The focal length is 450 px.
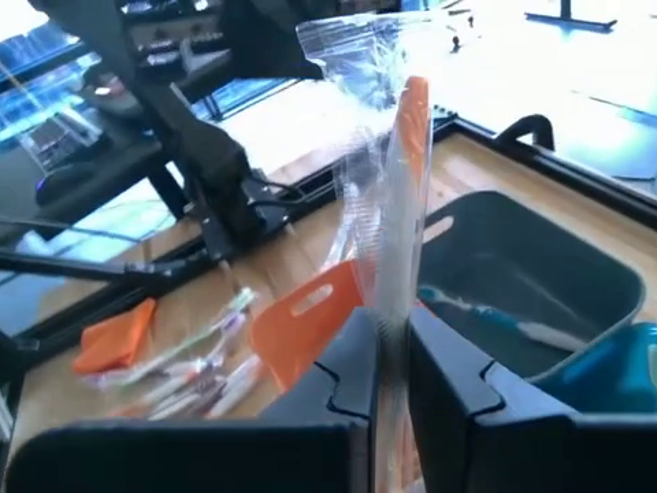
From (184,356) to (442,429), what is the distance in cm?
50.4

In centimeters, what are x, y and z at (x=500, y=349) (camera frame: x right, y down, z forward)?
(15.6, 9.4, 39.4)

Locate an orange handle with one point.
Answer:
[411, 163]

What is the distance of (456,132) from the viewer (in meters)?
0.692

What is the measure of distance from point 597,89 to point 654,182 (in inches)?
32.09

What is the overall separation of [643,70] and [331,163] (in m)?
2.220

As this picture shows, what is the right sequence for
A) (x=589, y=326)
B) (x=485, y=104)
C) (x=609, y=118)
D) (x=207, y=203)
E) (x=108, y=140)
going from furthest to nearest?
(x=485, y=104), (x=609, y=118), (x=108, y=140), (x=207, y=203), (x=589, y=326)

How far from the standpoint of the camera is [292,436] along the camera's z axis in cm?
3.5

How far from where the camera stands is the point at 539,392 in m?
0.063

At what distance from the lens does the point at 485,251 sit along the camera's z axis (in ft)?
1.569

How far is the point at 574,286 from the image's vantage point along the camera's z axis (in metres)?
0.389

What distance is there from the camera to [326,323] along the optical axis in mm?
462

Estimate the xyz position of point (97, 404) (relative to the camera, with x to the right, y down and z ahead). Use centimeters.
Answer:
(-26.5, 18.2, 52.2)

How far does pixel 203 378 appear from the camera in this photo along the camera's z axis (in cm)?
48.5

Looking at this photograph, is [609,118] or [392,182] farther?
[609,118]

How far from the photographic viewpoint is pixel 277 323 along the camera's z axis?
438mm

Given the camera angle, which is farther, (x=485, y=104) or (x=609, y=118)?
(x=485, y=104)

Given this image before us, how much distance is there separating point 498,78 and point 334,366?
2905 mm
